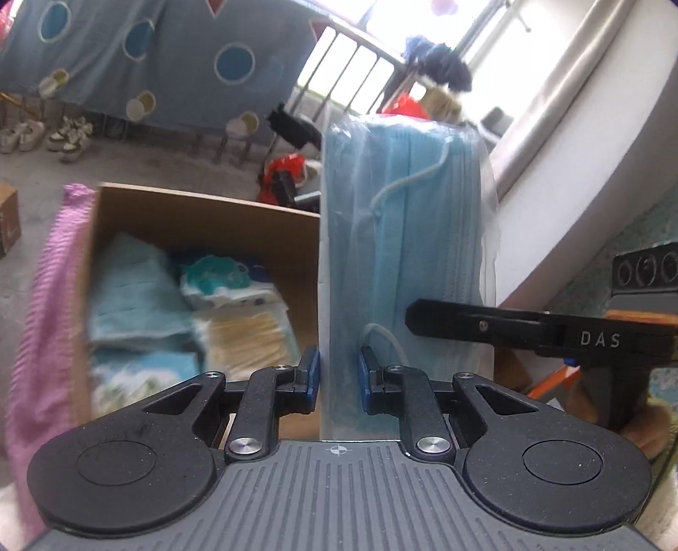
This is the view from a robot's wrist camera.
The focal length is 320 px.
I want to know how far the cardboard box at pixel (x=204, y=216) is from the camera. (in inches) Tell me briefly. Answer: 13.8 inches, roughly.
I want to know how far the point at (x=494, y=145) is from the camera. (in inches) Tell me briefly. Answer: 53.9 inches, roughly.
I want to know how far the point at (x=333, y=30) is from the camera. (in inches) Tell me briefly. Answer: 49.0 inches, roughly.
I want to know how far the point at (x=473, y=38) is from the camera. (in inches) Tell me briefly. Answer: 61.8 inches, roughly.
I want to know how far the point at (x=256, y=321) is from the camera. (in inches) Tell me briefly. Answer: 13.6 inches, roughly.
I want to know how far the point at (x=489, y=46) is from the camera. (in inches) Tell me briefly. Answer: 61.7 inches, roughly.
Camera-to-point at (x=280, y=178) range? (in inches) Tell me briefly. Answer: It's roughly 42.9 inches from the lens.
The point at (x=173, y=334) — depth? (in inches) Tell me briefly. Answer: Its depth is about 11.0 inches.
